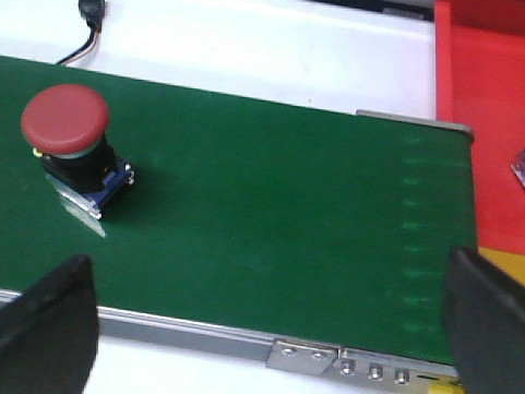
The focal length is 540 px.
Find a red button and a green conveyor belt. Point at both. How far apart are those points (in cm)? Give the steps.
Red button: pixel (66, 117), depth ≈ 24.7 cm
Green conveyor belt: pixel (272, 217), depth ≈ 31.3 cm
Difference in the image plane ≈ 11.0 cm
Depth difference = 31.3 - 24.7 = 6.6 cm
Total distance = √(difference in the image plane² + depth difference²) = √(11.0² + 6.6²) = 12.8 cm
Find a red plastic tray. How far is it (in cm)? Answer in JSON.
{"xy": [518, 57], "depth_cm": 48.8}
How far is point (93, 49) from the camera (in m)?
0.45
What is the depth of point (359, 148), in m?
0.34
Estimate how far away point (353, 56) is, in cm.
47.3
